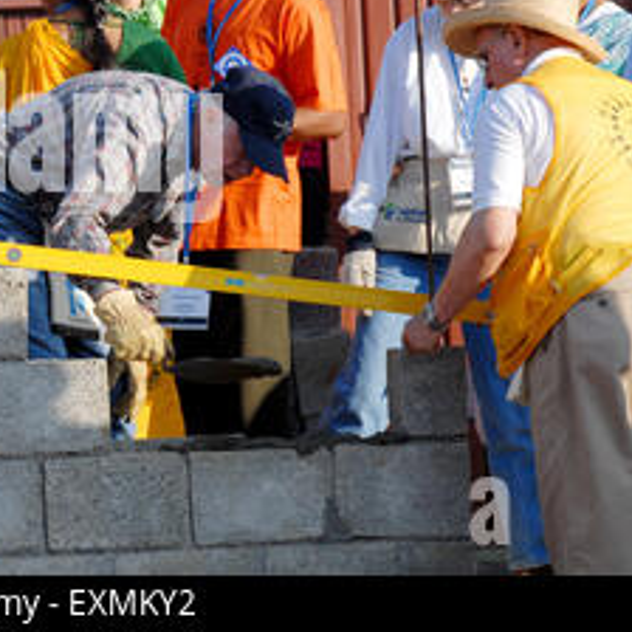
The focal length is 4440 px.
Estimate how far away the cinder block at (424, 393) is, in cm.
1321.9
